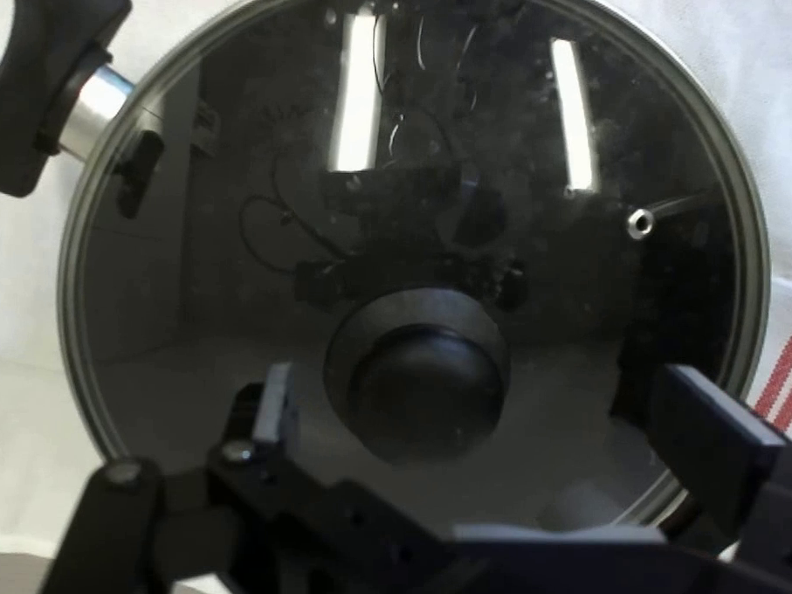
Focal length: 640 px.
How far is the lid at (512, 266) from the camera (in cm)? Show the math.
Actual span ≈ 23.1 cm
Endpoints: (64, 266), (767, 266)
Span in pixels = 767 - 64 = 703 px
Distance = focal length × actual span / span in pixels = 640 × 23.1 / 703 = 21.0 cm
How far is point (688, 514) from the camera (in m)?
0.246
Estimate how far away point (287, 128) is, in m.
0.195
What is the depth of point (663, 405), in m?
0.155
